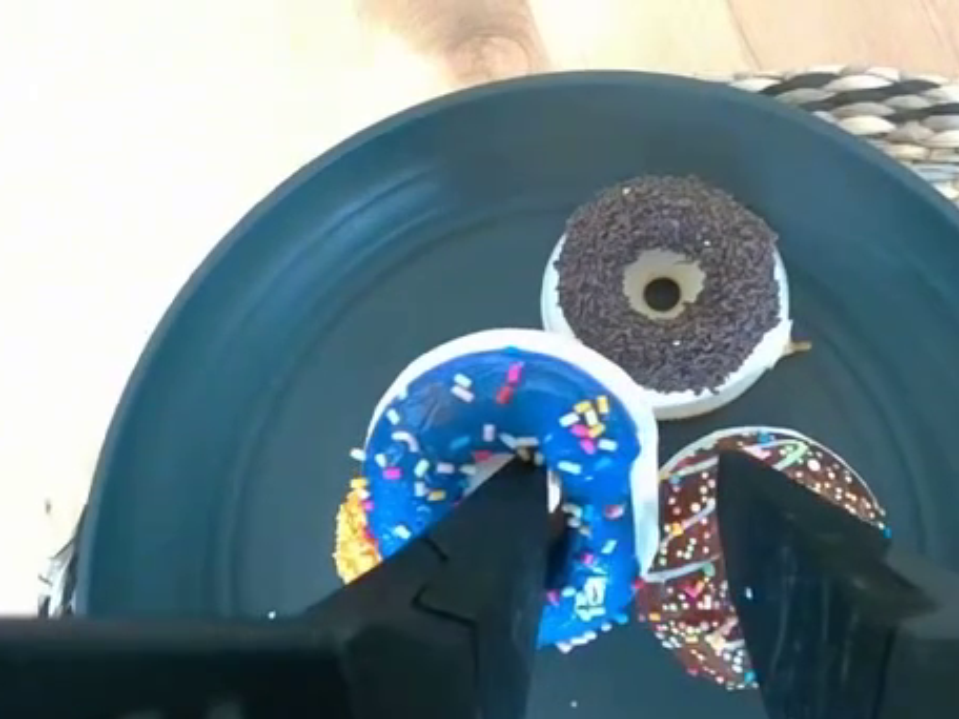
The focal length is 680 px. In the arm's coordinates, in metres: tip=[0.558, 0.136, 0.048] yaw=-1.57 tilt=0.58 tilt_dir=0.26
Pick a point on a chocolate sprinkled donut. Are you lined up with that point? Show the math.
Chocolate sprinkled donut: at (695, 598)
Spot straight below the gripper: (641, 490)
Gap right in the picture ≈ 0.008 m
Gap up in the picture ≈ -0.019 m
Picture right, in the arm's axes = (cos(yaw), sin(yaw)) = (cos(-1.57), sin(-1.57)) = (0.001, -1.000)
Picture up, in the arm's axes = (-sin(yaw), cos(yaw)) = (1.000, 0.001)
Move = gap right × picture right + gap up × picture up = 0.008 × (0.001, -1.000) + (-0.019) × (1.000, 0.001) = (-0.019, -0.008) m
Target = tip + move = (0.558, 0.136) + (-0.019, -0.008) = (0.539, 0.128) m
Length of the move = √((-0.019)² + (-0.008)²) = 0.021 m
Lined up (within 0.02 m)? 0.021 ≥ 0.02, so no
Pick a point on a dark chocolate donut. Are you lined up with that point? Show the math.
Dark chocolate donut: at (665, 284)
Spot straight below the gripper: (641, 490)
Gap right in the picture ≈ 0.004 m
Gap up in the picture ≈ 0.041 m
Picture right, in the arm's axes = (cos(yaw), sin(yaw)) = (cos(-1.57), sin(-1.57)) = (0.001, -1.000)
Picture up, in the arm's axes = (-sin(yaw), cos(yaw)) = (1.000, 0.001)
Move = gap right × picture right + gap up × picture up = 0.004 × (0.001, -1.000) + 0.041 × (1.000, 0.001) = (0.041, -0.004) m
Target = tip + move = (0.558, 0.136) + (0.041, -0.004) = (0.599, 0.132) m
Length of the move = √(0.041² + (-0.004)²) = 0.041 m
Lined up (within 0.02 m)? 0.041 ≥ 0.02, so no
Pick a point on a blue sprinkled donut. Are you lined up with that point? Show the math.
Blue sprinkled donut: at (608, 474)
Spot straight below the gripper: (641, 490)
Gap right in the picture ≈ -0.003 m
Gap up in the picture ≈ 0.001 m
Picture right, in the arm's axes = (cos(yaw), sin(yaw)) = (cos(-1.57), sin(-1.57)) = (0.001, -1.000)
Picture up, in the arm's axes = (-sin(yaw), cos(yaw)) = (1.000, 0.001)
Move = gap right × picture right + gap up × picture up = -0.003 × (0.001, -1.000) + 0.001 × (1.000, 0.001) = (0.001, 0.003) m
Target = tip + move = (0.558, 0.136) + (0.001, 0.003) = (0.559, 0.139) m
Length of the move = √(0.001² + 0.003²) = 0.003 m
Lined up (within 0.02 m)? 0.003 < 0.02, so yes
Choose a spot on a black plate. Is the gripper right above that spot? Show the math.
Black plate: at (238, 379)
Spot straight below the gripper: (641, 490)
Gap right in the picture ≈ -0.089 m
Gap up in the picture ≈ 0.025 m
Picture right, in the arm's axes = (cos(yaw), sin(yaw)) = (cos(-1.57), sin(-1.57)) = (0.001, -1.000)
Picture up, in the arm's axes = (-sin(yaw), cos(yaw)) = (1.000, 0.001)
Move = gap right × picture right + gap up × picture up = -0.089 × (0.001, -1.000) + 0.025 × (1.000, 0.001) = (0.025, 0.089) m
Target = tip + move = (0.558, 0.136) + (0.025, 0.089) = (0.583, 0.225) m
Length of the move = √(0.025² + 0.089²) = 0.092 m
Lined up (within 0.02 m)? 0.092 ≥ 0.02, so no
